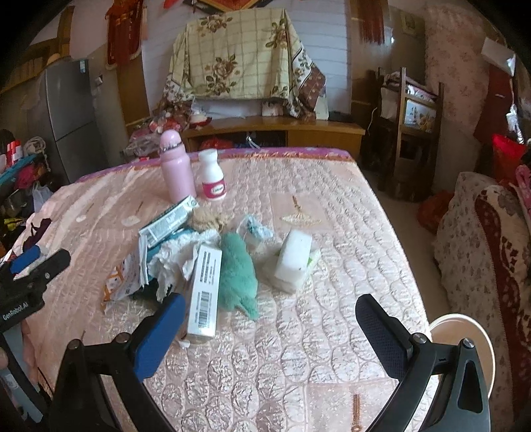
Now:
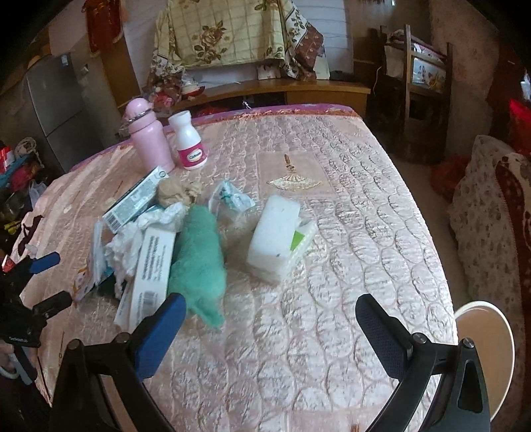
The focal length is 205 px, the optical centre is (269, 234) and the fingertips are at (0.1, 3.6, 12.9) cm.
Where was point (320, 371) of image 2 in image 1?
[327, 353]
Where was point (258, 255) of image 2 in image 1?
[285, 270]
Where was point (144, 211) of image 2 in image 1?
[175, 232]
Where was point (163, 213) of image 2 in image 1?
[200, 236]
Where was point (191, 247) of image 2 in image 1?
[234, 262]
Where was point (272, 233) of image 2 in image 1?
[295, 254]
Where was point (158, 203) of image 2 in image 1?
[190, 227]
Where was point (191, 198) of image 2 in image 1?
[220, 226]
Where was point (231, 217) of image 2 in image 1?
[254, 244]
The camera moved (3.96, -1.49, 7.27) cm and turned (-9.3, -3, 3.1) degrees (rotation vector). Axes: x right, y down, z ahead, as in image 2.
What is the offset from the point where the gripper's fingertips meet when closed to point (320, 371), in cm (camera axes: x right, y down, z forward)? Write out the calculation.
Match in image 1: (327, 353)
Lens distortion: noticeable, but triangulation still works here
With the camera's turn undone = (327, 353) rotated by (9.3, 3, -3.1) degrees = (339, 310)
Disparity in y = 310 - 371 = -61 px
Pixels from centre = 310 - 234 = 76 px
Depth = (focal length * move down - pixels from centre * move ahead) / disparity = (205 * (-1.49) - 76 * 7.27) / (-61) = (-305.45 - 552.52) / (-61) = -857.97 / (-61) = 14.1 cm
Right of the camera ~ 4.4 cm
Down from the camera ~ 11.7 cm
Offset = (right, down, depth) - fingertips = (4.4, 11.7, 14.1) - (0.1, 3.6, 12.9) = (4.3, 8.1, 1.2) cm
Would the fingertips close on that exact spot? no
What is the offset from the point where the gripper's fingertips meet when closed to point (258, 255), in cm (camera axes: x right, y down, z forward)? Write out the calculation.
Match in image 1: (285, 270)
Lens distortion: small
With the camera's turn undone = (285, 270) rotated by (9.3, 3, -3.1) degrees = (297, 235)
Disparity in x = 297 - 258 = 39 px
Pixels from centre = 297 - 269 = 28 px
Depth = (focal length * move right - pixels from centre * move ahead) / disparity = (205 * 3.96 - 28 * 7.27) / 39 = (811.8 - 203.56) / 39 = 608.24 / 39 = 15.6 cm
Right of the camera = (x - centre x) * depth / focal length = (258 - 269) * 15.6 / 205 = -0.8 cm
Down from the camera = (y - centre y) * depth / focal length = (255 - 234) * 15.6 / 205 = 1.6 cm
Offset = (right, down, depth) - fingertips = (-0.8, 1.6, 15.6) - (0.1, 3.6, 12.9) = (-0.9, -2.0, 2.7) cm
Would the fingertips close on that exact spot? no
